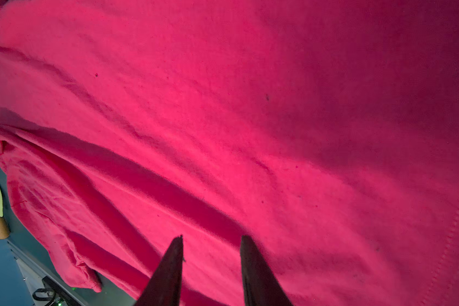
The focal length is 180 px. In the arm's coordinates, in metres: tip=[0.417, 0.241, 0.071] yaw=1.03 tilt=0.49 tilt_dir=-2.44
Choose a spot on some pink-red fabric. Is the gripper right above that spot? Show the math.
Pink-red fabric: at (212, 117)
Spot straight below the gripper: (236, 198)
Error right in the image ≈ -0.020 m
Error up in the image ≈ 0.056 m
Image right, in the arm's axes = (cos(yaw), sin(yaw)) = (cos(1.03), sin(1.03)) = (0.515, 0.857)
Image up, in the arm's axes = (-sin(yaw), cos(yaw)) = (-0.857, 0.515)
Move = error right * image right + error up * image up = -0.020 * (0.515, 0.857) + 0.056 * (-0.857, 0.515) = (-0.058, 0.012) m
New position = tip + move = (0.417, 0.241) + (-0.058, 0.012) = (0.359, 0.253) m
Length of the move = sqrt((-0.058)^2 + 0.012^2) = 0.059 m
Lined up (within 0.02 m)? 0.059 >= 0.02, so no
